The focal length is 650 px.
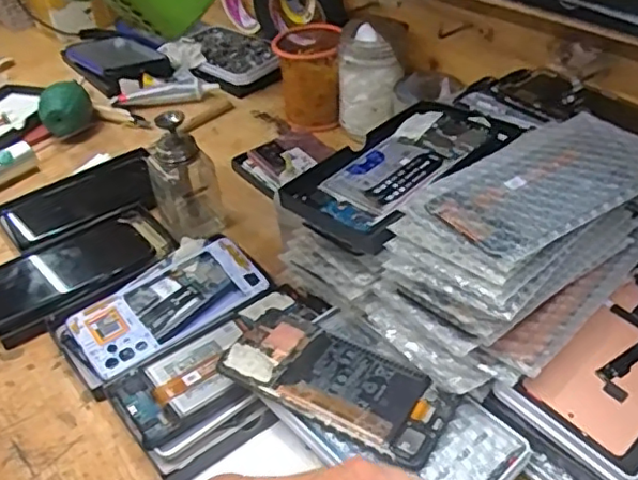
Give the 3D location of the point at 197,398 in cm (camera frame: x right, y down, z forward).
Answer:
(-8.8, 11.4, 47.0)

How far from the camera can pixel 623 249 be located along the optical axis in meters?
0.46

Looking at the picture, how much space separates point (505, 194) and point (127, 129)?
527mm

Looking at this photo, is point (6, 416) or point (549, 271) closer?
point (549, 271)

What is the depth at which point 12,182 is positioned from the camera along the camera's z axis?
2.341ft

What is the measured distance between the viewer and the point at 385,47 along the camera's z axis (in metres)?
0.68

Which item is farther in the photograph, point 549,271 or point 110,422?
point 110,422

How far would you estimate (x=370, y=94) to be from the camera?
27.80 inches

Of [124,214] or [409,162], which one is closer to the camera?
[409,162]

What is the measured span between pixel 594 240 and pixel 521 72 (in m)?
0.21

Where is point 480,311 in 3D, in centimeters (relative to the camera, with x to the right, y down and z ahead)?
(9.8, 4.3, 39.5)

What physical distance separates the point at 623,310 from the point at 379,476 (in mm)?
299

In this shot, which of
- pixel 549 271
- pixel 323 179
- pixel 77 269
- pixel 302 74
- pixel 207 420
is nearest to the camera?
pixel 549 271

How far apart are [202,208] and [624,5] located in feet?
1.30

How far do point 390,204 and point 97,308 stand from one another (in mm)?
256

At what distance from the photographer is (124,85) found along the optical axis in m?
0.83

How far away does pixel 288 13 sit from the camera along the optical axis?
822mm

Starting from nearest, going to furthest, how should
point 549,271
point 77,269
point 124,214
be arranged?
point 549,271, point 77,269, point 124,214

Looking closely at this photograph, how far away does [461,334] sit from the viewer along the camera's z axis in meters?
0.41

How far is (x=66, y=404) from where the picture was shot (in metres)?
0.49

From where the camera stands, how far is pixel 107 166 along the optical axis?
72.6 cm

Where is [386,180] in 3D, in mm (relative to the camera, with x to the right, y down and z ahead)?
(51, -45, 491)

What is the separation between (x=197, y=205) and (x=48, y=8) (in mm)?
522
